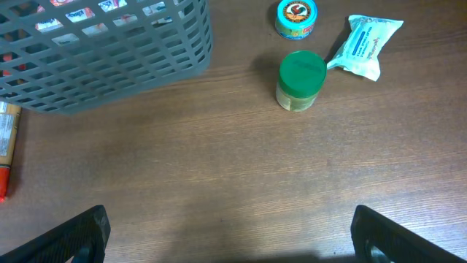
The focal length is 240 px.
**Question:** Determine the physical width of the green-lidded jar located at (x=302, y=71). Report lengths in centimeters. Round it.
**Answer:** 6 centimeters

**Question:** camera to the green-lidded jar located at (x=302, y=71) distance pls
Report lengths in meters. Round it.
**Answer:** 0.34 meters

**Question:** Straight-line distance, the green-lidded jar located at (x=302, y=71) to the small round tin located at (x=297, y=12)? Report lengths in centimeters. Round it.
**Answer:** 16 centimeters

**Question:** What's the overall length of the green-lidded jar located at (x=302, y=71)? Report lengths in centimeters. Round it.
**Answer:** 10 centimeters

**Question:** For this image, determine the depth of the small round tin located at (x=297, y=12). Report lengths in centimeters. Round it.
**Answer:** 43 centimeters

